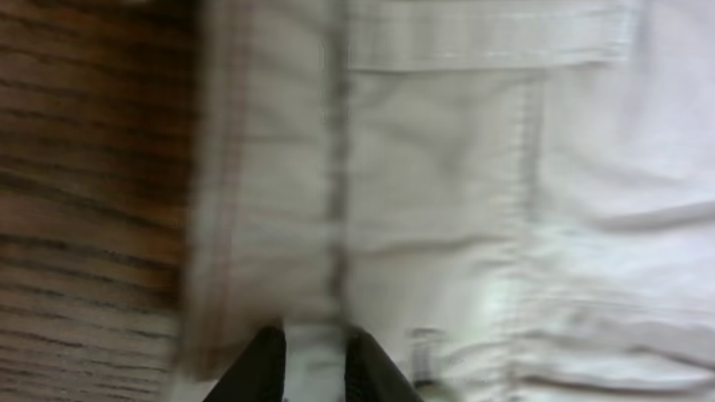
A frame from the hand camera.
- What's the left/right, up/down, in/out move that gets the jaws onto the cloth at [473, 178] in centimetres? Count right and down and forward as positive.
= +3.4, -3.4, +1.5
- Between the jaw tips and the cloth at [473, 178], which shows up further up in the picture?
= the cloth at [473, 178]
